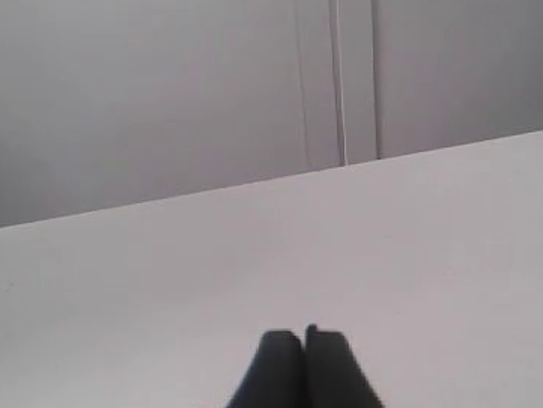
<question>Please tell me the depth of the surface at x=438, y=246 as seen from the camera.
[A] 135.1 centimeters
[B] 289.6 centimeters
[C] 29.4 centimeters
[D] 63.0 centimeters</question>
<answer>[D]</answer>
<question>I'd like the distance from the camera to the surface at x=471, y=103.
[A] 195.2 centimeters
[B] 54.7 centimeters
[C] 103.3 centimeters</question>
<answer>[C]</answer>
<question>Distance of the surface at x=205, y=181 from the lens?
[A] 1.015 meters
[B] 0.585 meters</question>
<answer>[A]</answer>
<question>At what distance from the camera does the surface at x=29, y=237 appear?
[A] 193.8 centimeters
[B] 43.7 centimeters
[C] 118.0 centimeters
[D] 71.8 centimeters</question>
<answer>[D]</answer>
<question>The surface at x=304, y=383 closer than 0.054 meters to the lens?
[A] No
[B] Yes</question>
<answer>[A]</answer>
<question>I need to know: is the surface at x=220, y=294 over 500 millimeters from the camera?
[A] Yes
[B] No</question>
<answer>[A]</answer>
